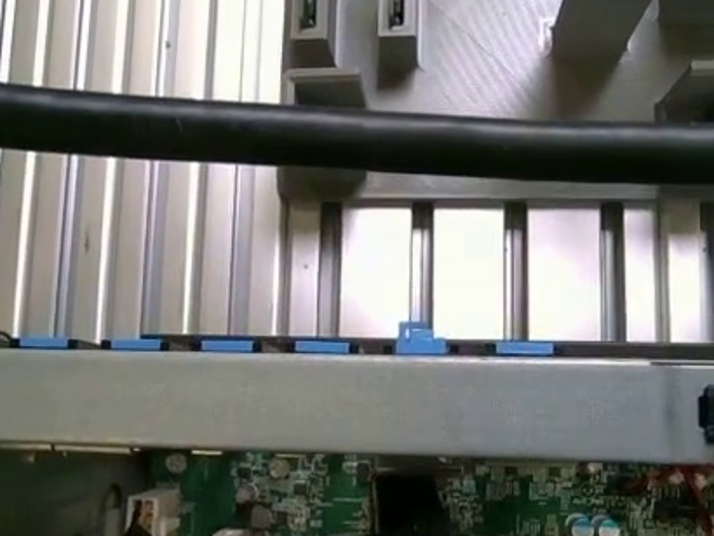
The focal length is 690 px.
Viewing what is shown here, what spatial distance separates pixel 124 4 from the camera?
32.8cm

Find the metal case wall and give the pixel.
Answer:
(316, 401)

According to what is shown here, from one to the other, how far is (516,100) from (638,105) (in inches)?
1.99

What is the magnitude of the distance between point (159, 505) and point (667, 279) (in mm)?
221

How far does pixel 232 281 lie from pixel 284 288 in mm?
23

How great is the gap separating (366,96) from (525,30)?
0.243 feet

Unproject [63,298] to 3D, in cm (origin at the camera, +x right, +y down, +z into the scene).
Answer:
(-13.0, 1.4, 30.0)

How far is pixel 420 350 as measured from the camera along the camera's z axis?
0.145 meters

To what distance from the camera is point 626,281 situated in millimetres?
285

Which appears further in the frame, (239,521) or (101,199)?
(101,199)

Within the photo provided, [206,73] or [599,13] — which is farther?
[206,73]

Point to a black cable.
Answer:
[316, 141]

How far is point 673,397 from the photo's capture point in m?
0.111

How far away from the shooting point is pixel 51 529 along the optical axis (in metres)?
0.211

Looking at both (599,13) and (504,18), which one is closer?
(599,13)

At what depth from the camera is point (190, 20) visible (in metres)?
0.323

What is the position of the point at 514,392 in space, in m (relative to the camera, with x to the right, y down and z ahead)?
(0.026, 0.021, 0.113)

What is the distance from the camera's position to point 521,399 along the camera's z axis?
11.2 centimetres

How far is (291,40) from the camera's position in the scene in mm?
289
